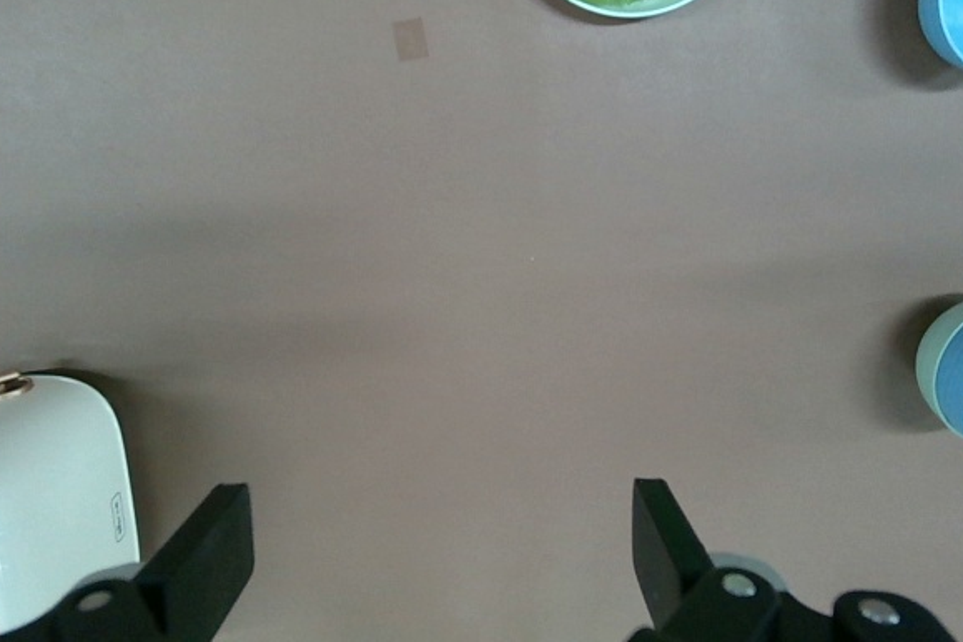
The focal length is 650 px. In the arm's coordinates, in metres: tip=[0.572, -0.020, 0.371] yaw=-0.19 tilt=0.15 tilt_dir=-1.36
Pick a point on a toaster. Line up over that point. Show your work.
Toaster: pixel (42, 521)
Where the gripper would land: (445, 223)
Offset right in the picture ~ -0.271 m
Offset up in the picture ~ -0.163 m
Picture right, in the arm's axes = (cos(yaw), sin(yaw)) = (cos(-0.19), sin(-0.19)) = (0.982, -0.189)
Picture up, in the arm's axes = (-sin(yaw), cos(yaw)) = (0.189, 0.982)
Move = offset right * picture right + offset up * picture up = -0.271 * (0.982, -0.189) + (-0.163) * (0.189, 0.982) = (-0.297, -0.109) m
New position = tip + move = (0.572, -0.020) + (-0.297, -0.109) = (0.275, -0.129) m
Length of the move = sqrt((-0.297)**2 + (-0.109)**2) = 0.316 m
Already lined up (within 0.02 m)? 0.316 >= 0.02, so no
